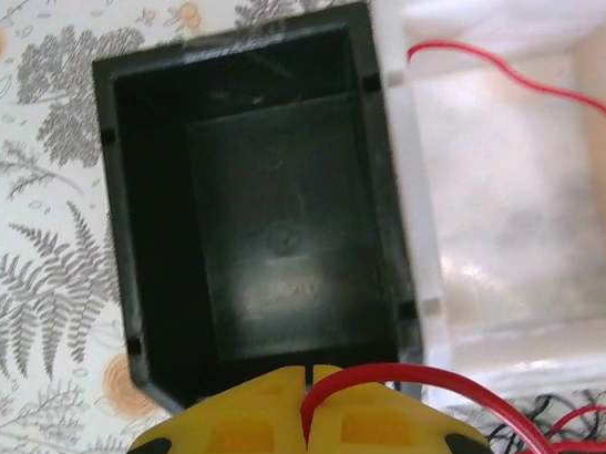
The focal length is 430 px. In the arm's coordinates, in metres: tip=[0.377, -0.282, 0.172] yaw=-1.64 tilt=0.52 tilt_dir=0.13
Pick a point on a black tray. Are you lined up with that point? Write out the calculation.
Black tray: at (249, 179)
Where the gripper would land: (335, 306)
Gap right in the picture ≈ -0.048 m
Gap up in the picture ≈ 0.073 m
Picture right, in the arm's axes = (cos(yaw), sin(yaw)) = (cos(-1.64), sin(-1.64)) = (-0.069, -0.998)
Picture up, in the arm's axes = (-sin(yaw), cos(yaw)) = (0.998, -0.069)
Move = gap right · picture right + gap up · picture up = -0.048 · (-0.069, -0.998) + 0.073 · (0.998, -0.069) = (0.076, 0.043) m
Goal = tip + move = (0.377, -0.282) + (0.076, 0.043) = (0.453, -0.239) m
Distance to move = √(0.076² + 0.043²) = 0.087 m
Lined up (within 0.02 m)? 0.087 ≥ 0.02, so no
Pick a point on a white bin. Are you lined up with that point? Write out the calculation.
White bin: at (525, 203)
Where the gripper would land: (335, 306)
Gap right in the picture ≈ 0.103 m
Gap up in the picture ≈ 0.055 m
Picture right, in the arm's axes = (cos(yaw), sin(yaw)) = (cos(-1.64), sin(-1.64)) = (-0.069, -0.998)
Picture up, in the arm's axes = (-sin(yaw), cos(yaw)) = (0.998, -0.069)
Move = gap right · picture right + gap up · picture up = 0.103 · (-0.069, -0.998) + 0.055 · (0.998, -0.069) = (0.048, -0.107) m
Goal = tip + move = (0.377, -0.282) + (0.048, -0.107) = (0.425, -0.389) m
Distance to move = √(0.048² + (-0.107)²) = 0.117 m
Lined up (within 0.02 m)? 0.117 ≥ 0.02, so no
